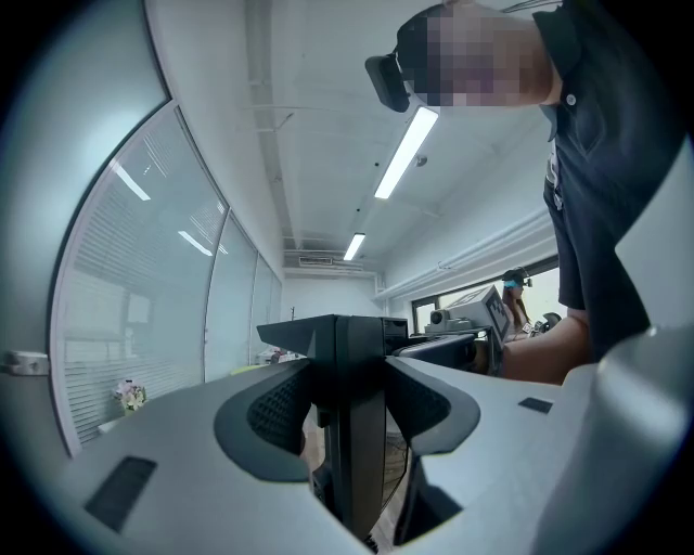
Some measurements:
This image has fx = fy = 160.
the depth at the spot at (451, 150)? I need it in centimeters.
170.7 cm, roughly.
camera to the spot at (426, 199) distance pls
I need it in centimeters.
Around 265.9 cm.
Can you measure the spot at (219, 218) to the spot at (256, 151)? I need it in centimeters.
I'd say 124.8 cm.
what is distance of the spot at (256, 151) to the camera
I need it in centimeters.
Roughly 171.1 cm.
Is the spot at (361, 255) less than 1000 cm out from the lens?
yes
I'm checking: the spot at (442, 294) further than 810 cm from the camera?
no
